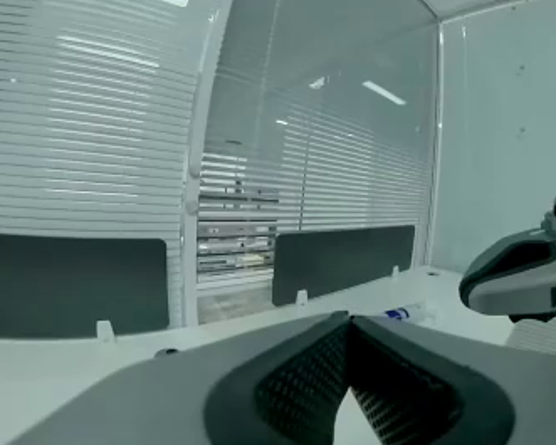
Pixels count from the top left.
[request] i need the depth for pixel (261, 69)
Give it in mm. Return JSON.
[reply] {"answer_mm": 718}
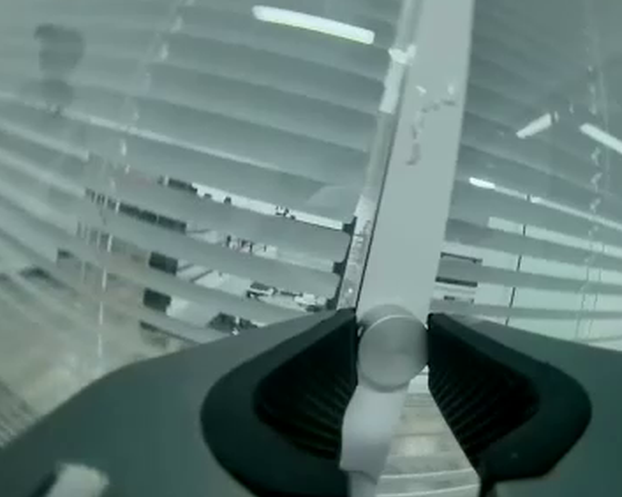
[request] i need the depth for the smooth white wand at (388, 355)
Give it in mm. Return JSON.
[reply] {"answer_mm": 106}
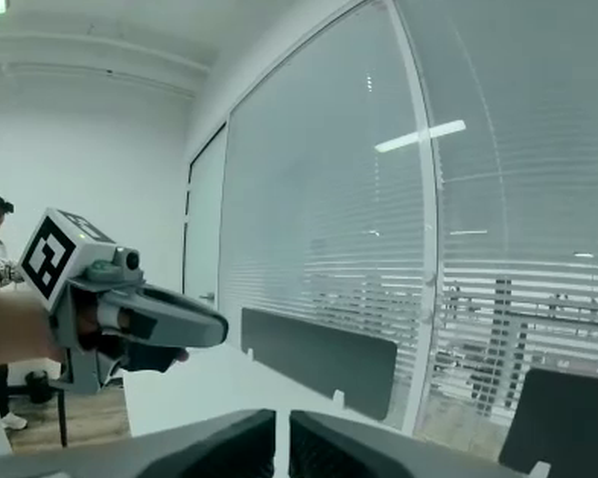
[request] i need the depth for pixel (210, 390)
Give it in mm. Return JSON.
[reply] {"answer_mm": 638}
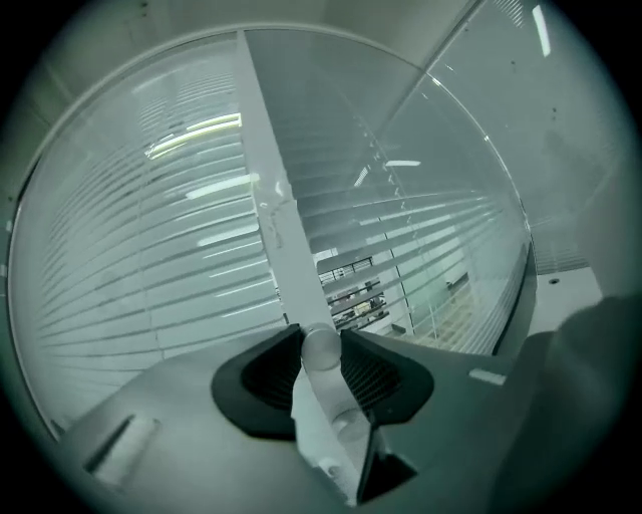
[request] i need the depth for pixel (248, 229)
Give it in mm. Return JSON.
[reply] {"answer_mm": 142}
